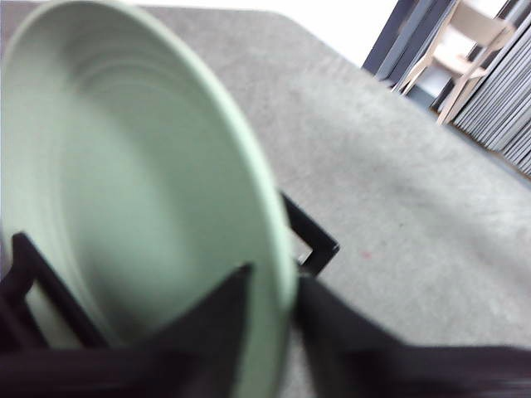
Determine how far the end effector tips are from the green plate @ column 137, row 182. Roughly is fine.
81 mm
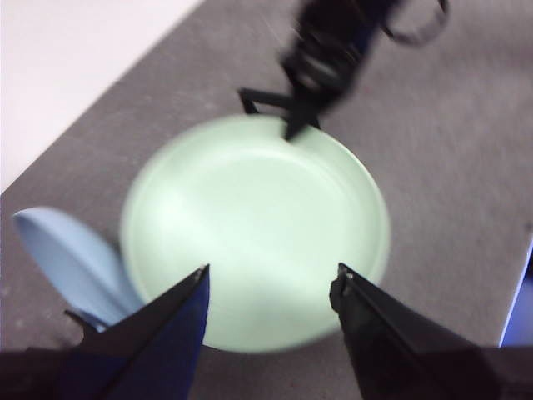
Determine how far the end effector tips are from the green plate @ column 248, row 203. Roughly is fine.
215 mm
